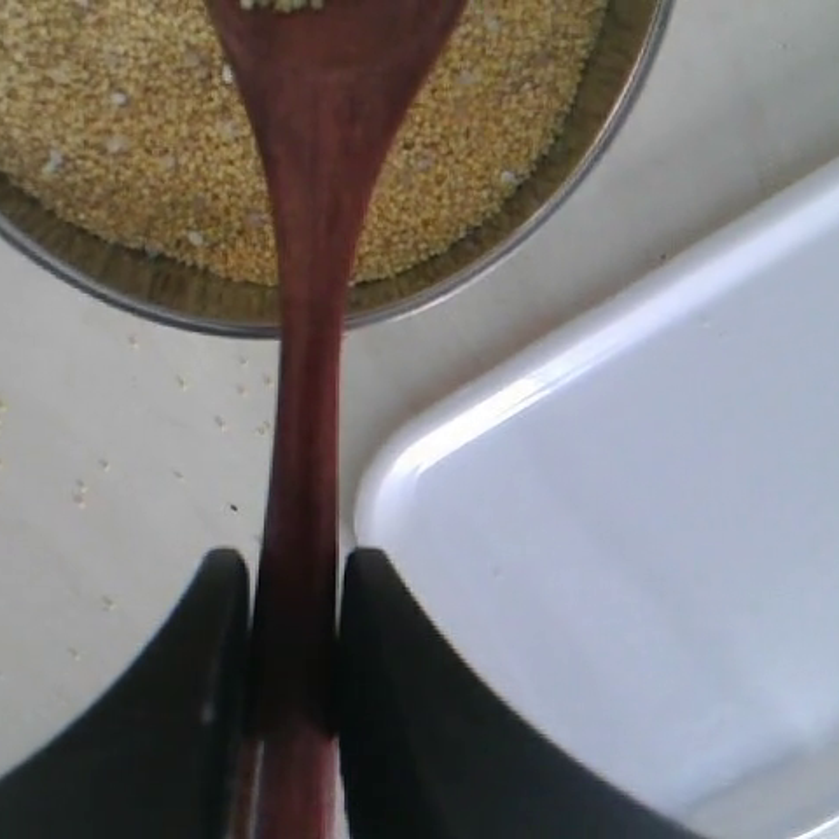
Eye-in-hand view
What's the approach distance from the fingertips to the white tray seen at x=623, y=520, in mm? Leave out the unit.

120

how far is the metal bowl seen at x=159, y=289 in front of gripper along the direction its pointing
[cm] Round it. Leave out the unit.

6

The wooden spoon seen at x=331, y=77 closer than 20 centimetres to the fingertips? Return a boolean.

true

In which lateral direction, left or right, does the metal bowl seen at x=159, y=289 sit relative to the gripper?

left

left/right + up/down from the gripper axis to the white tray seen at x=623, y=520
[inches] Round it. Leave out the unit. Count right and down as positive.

[4, 2]

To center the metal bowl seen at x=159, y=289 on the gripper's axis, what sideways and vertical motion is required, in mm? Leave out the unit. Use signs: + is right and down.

[-25, -31]

